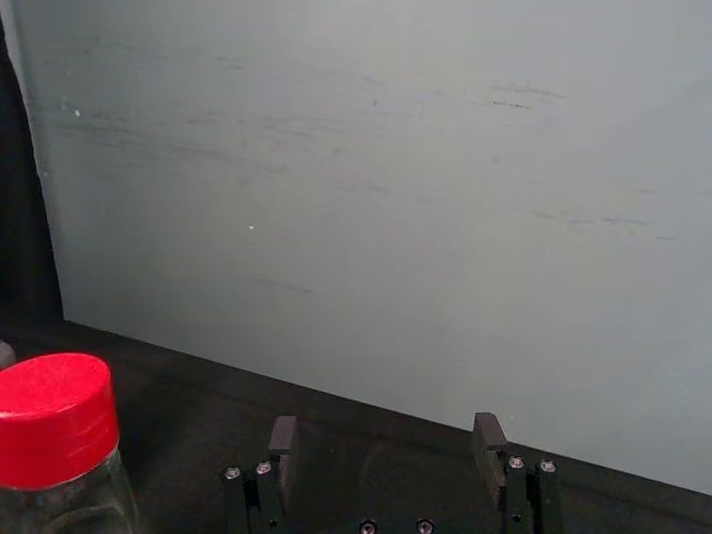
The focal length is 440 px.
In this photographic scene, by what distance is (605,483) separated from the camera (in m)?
0.32

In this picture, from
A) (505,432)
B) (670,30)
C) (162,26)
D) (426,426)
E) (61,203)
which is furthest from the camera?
(61,203)

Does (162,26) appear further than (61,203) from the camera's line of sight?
No

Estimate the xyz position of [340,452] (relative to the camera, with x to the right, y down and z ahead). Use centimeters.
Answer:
(-1.1, 13.9, 33.0)

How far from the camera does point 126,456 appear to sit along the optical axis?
311 mm

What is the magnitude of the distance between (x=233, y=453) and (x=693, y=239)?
1.853 feet

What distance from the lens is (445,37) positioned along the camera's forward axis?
53.0cm

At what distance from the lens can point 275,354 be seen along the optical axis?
777 millimetres

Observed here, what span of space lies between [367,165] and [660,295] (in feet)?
1.37

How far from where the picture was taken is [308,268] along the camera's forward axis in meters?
0.70

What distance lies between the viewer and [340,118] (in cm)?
59.9

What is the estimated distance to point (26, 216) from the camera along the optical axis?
0.75 meters

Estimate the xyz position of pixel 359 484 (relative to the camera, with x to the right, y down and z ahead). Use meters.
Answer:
(0.003, 0.152, 0.306)

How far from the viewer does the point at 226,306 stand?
0.77 metres

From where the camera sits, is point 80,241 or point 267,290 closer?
point 267,290

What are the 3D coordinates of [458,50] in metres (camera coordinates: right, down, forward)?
(0.126, -0.266, 0.531)

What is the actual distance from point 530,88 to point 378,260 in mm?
303

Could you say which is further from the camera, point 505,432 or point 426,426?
point 505,432

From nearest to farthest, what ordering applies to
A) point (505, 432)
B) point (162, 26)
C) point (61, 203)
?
point (162, 26) → point (505, 432) → point (61, 203)

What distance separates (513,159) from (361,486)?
43.3 cm

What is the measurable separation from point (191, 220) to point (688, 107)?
0.69 meters

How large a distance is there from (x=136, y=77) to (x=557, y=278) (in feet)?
2.24

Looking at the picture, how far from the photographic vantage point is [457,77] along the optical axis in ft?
1.78
